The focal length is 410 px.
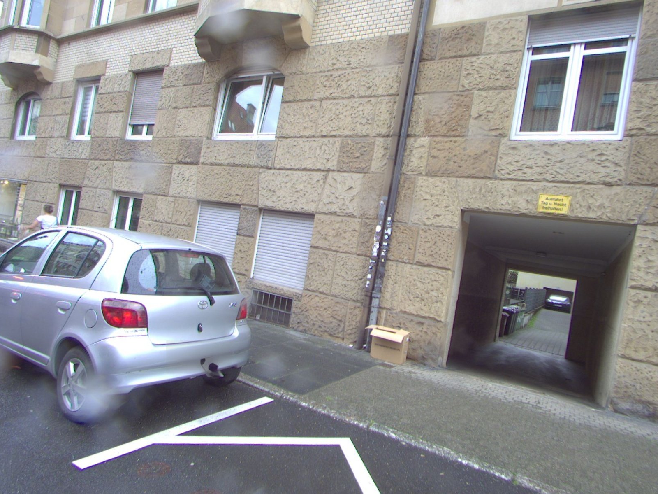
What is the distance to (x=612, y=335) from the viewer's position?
6183 millimetres

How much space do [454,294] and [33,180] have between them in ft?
45.9

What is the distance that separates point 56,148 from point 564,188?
1412 centimetres

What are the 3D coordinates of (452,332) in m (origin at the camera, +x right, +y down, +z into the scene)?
(2.04, 1.35, 6.62)

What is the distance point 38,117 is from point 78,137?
14.7ft

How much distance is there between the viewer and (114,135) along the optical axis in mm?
11288

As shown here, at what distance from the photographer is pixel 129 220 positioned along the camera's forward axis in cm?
1088

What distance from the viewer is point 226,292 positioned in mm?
4019

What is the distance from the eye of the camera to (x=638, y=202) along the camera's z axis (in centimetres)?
503

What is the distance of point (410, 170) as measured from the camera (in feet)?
21.9

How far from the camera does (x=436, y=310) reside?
6179mm

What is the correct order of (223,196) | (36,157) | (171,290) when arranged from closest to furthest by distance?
(171,290)
(223,196)
(36,157)

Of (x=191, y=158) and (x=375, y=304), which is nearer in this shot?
(x=375, y=304)

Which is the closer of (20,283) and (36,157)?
(20,283)

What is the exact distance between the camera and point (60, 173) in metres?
12.7

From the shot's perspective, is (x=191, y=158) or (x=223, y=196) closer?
(x=223, y=196)

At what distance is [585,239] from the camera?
702 centimetres

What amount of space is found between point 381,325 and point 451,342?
1.21 m

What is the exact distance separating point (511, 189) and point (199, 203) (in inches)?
262

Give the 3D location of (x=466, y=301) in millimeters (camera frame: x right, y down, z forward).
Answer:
(3330, 1280, 9709)

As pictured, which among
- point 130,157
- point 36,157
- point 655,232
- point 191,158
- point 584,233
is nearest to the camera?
point 655,232

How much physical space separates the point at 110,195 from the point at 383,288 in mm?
8423

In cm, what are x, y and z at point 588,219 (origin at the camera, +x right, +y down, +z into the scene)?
(343, -35, 530)
